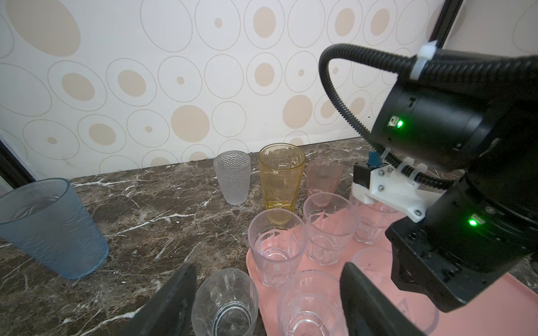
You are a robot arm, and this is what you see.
Input: Scanning the gripper left-to-right across the camera view, does it line up with the frosted whitish dimpled tumbler seen at 232,162 after or before crossing where it is now?
Output: Before
Input: Nudging the salmon-pink rectangular tray seen at 490,312 so it sits further from the image's vertical centre line means moving it which way, left or right?
Output: Right
Input: Shifting the gripper to the camera's left: is that moving closer to the frosted whitish dimpled tumbler seen at 232,162?
Output: Yes
